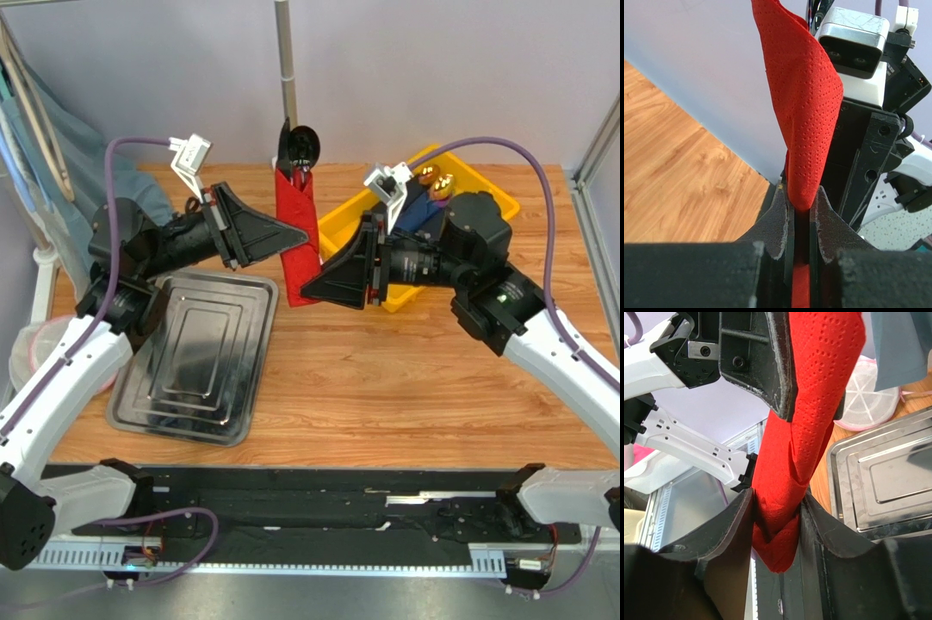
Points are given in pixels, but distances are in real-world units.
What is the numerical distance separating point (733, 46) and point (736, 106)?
0.532ft

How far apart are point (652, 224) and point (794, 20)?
0.523m

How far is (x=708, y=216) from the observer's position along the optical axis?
24.99 inches

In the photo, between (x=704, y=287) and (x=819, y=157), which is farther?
(x=819, y=157)

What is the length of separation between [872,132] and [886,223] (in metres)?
2.627

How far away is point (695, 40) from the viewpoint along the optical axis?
0.768 meters

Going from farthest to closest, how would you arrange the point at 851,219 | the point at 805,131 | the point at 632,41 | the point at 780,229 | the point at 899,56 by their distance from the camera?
1. the point at 632,41
2. the point at 899,56
3. the point at 851,219
4. the point at 805,131
5. the point at 780,229

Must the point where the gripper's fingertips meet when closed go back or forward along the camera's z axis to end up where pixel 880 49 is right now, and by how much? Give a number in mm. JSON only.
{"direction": "forward", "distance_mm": 25}

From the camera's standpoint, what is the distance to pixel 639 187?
0.567 metres

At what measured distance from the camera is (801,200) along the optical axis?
110 millimetres

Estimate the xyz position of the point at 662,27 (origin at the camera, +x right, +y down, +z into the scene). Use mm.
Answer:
(-306, -337, 772)

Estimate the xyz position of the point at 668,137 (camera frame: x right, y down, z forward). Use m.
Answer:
(-0.264, -0.041, 0.700)

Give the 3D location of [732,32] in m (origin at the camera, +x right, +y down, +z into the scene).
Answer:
(-0.118, -0.319, 0.740)

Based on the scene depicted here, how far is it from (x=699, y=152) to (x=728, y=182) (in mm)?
107

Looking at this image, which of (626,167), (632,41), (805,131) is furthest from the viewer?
(632,41)

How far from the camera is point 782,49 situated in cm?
11.3

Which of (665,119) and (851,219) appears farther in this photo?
(665,119)

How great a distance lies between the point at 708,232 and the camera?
2.002ft

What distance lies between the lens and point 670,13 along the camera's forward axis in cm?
75.2

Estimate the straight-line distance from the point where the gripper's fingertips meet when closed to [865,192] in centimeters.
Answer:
6.5

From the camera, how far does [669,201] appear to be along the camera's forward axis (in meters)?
0.591

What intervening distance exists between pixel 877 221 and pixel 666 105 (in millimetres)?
2298

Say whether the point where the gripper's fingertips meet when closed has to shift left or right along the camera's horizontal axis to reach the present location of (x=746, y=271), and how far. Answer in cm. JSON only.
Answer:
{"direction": "left", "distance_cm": 1.7}

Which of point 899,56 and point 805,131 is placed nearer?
point 805,131

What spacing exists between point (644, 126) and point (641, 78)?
173 mm

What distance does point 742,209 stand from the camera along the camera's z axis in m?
0.719

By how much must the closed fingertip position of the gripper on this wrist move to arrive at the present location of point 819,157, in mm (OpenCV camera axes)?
(3, -19, -39)
